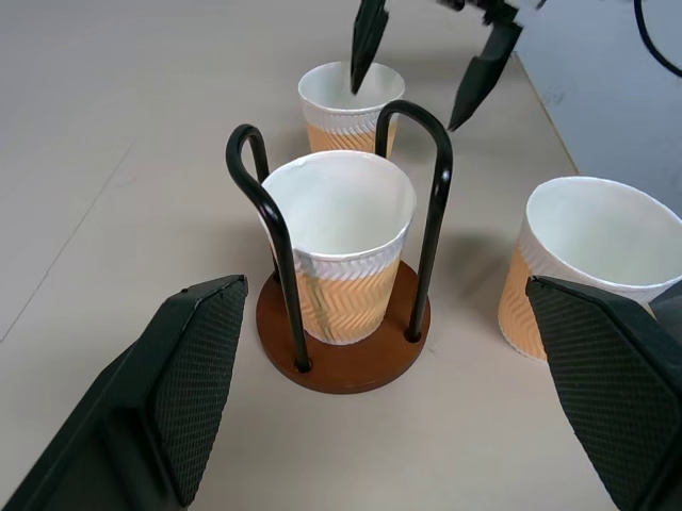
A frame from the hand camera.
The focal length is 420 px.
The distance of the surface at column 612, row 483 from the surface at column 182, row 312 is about 3.2 inches.
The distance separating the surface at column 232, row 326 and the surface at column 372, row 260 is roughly 3.6 inches.
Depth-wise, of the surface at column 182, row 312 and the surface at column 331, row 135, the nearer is the surface at column 182, row 312.
